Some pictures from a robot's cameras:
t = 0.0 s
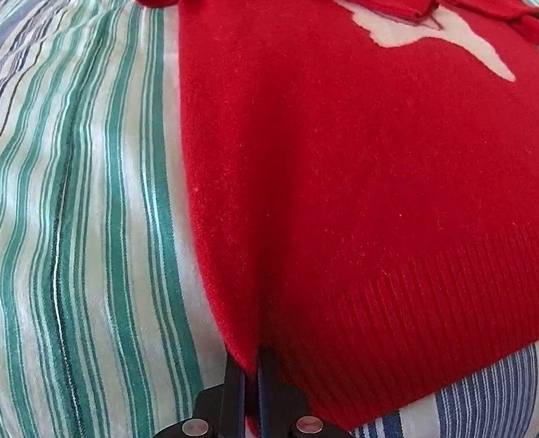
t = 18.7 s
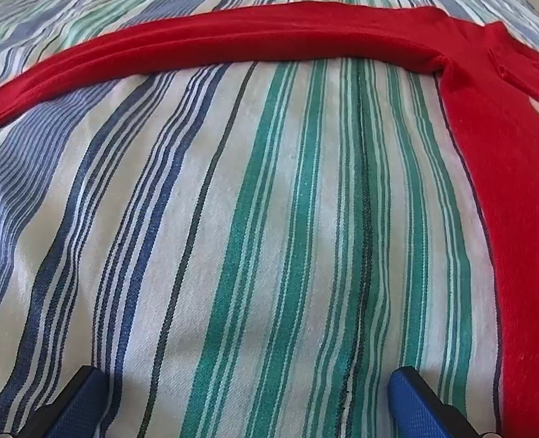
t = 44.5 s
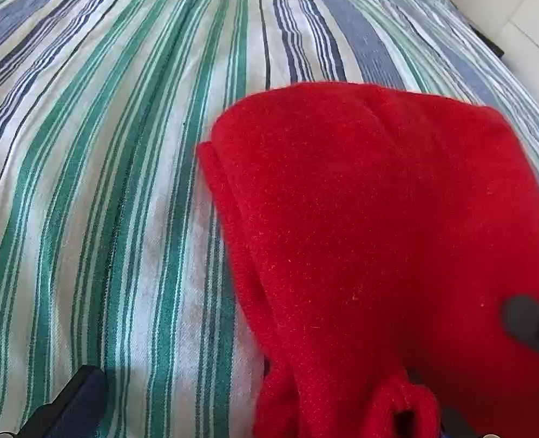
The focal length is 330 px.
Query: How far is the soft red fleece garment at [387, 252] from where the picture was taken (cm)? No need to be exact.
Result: 11 centimeters
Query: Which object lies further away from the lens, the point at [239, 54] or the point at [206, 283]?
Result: the point at [239, 54]
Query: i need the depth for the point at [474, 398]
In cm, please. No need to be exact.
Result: 9 centimeters
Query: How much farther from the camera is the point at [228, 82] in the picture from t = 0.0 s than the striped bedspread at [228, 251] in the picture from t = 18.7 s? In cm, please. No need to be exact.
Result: 4 centimeters
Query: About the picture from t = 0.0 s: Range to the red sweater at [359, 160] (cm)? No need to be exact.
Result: 13 centimeters
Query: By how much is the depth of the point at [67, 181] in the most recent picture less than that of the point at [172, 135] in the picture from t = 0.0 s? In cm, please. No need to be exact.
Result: 3 centimeters
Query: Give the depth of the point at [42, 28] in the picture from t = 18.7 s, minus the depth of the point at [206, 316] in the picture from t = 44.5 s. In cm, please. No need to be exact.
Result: 16 centimeters
